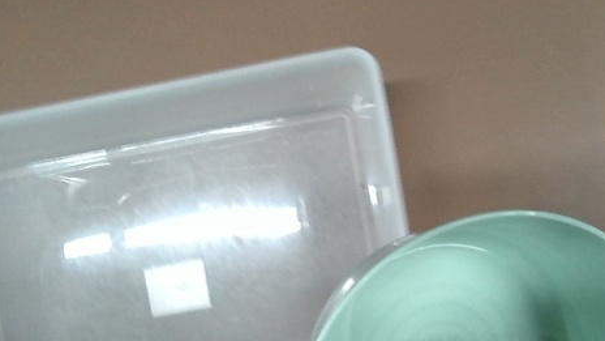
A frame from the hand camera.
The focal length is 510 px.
Can you tell me if the white sticker at <176, 288> is too wide for a gripper that opens to 3 cm?
a: Yes b: No
a
Is the box at <174, 98> located up or down from the white sticker at <176, 288>, as seen in the picture?
a: up b: down
a
Would the box at <174, 98> need to be nudged right or left to be horizontally centred in the image?
a: right b: left
a
